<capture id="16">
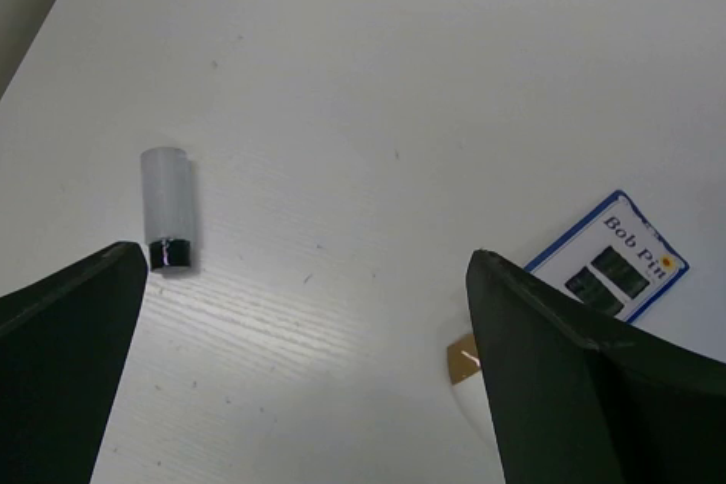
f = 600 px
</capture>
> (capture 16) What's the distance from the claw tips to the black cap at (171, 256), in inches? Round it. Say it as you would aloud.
Twelve inches
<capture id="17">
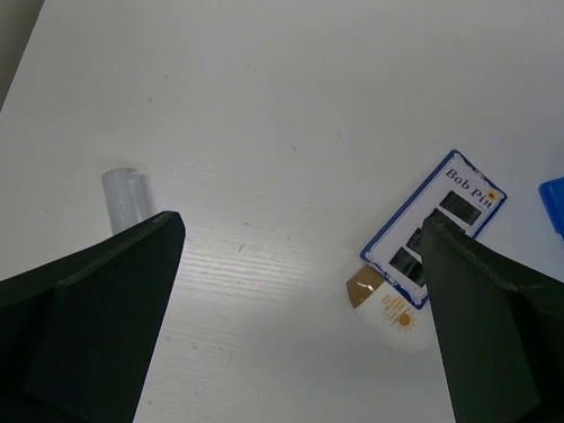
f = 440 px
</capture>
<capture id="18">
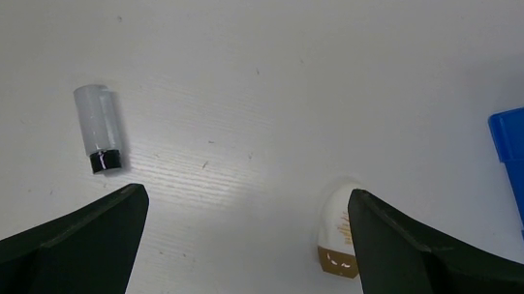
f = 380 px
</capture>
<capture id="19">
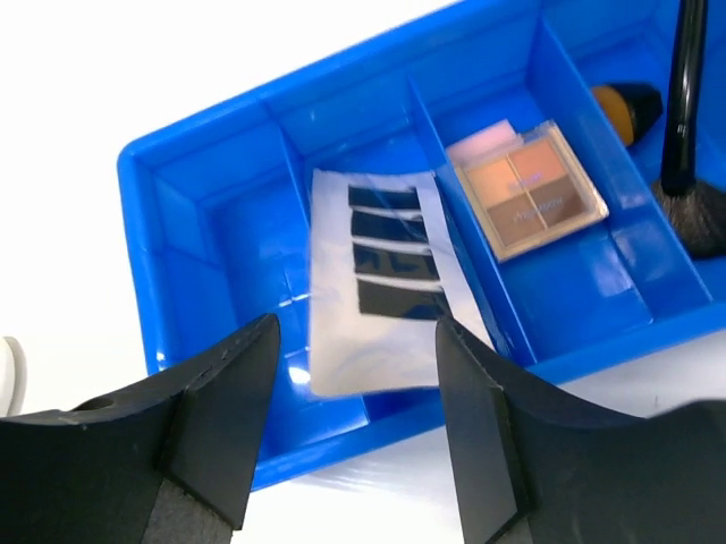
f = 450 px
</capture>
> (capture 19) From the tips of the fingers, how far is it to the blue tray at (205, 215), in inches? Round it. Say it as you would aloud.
Eight inches
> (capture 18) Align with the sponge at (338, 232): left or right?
Right
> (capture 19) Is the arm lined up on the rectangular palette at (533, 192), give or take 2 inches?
No
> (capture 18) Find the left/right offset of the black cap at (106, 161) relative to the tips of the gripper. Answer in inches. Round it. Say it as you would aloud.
Left: six inches
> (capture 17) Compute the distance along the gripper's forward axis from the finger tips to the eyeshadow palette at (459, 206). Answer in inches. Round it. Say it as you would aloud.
Eight inches
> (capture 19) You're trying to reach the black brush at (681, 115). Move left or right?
Right
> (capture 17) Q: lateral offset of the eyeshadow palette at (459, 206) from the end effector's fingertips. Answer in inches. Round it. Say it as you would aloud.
Right: six inches
